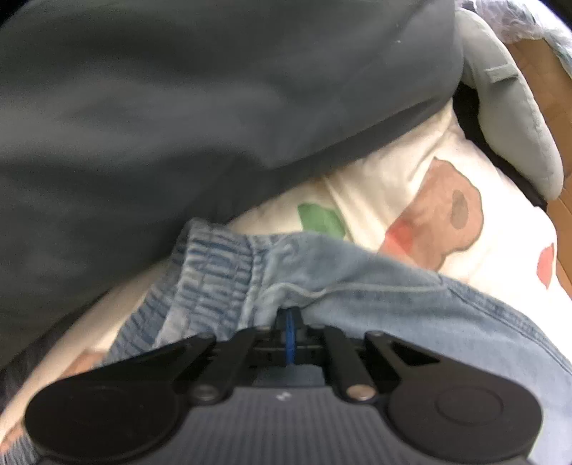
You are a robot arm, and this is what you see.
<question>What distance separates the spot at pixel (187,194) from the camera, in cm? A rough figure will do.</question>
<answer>That's 12 centimeters.</answer>
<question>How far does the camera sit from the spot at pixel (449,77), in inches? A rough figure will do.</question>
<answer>Around 6 inches.</answer>
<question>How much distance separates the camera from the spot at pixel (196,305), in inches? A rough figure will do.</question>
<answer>About 5 inches.</answer>
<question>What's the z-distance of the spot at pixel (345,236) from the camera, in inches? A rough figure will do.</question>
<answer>Its depth is about 7 inches.</answer>
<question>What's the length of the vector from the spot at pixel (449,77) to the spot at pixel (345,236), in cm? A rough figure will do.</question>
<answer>roughly 17 centimeters</answer>
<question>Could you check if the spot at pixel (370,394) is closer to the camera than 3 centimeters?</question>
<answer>no</answer>
